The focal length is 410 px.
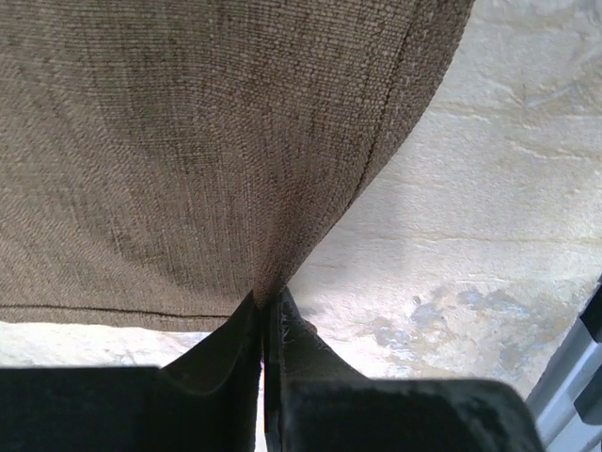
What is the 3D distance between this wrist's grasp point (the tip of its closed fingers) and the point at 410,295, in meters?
0.052

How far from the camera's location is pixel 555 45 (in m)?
0.092

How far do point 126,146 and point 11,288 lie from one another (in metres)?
0.084

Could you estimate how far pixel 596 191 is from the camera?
0.396 feet

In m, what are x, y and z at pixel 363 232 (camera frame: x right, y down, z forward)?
(0.020, 0.002, 0.130)

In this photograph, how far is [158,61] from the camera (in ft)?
0.304

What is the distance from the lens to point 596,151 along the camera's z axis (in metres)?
0.111

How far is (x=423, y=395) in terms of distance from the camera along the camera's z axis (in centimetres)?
3.3

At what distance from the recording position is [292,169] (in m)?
0.113

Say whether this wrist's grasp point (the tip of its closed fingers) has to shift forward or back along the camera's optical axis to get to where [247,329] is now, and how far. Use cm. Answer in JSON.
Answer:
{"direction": "back", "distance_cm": 4.5}

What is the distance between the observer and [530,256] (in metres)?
0.139

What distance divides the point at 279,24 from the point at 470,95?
49 mm

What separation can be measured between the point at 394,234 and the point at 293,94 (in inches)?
2.24

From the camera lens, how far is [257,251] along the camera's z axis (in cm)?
13.5

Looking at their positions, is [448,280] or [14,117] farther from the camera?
[448,280]

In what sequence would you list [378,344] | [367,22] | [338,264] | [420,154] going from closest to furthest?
[367,22]
[420,154]
[338,264]
[378,344]

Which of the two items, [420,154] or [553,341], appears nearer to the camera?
[420,154]

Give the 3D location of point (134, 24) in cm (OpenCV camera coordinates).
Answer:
(-3.6, -4.4, 8.7)

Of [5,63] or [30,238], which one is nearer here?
[5,63]

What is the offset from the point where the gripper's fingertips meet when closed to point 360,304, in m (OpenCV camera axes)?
(0.034, 0.004, 0.009)

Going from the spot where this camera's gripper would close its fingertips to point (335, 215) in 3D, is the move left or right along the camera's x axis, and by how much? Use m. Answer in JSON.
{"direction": "right", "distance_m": 0.021}

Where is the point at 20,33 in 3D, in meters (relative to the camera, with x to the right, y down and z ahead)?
(-0.062, -0.043, 0.087)

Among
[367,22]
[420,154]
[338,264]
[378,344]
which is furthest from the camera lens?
[378,344]

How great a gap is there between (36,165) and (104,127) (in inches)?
1.01

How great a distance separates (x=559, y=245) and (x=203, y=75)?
124 millimetres

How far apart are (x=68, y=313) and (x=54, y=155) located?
76mm

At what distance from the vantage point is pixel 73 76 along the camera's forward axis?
0.094 m
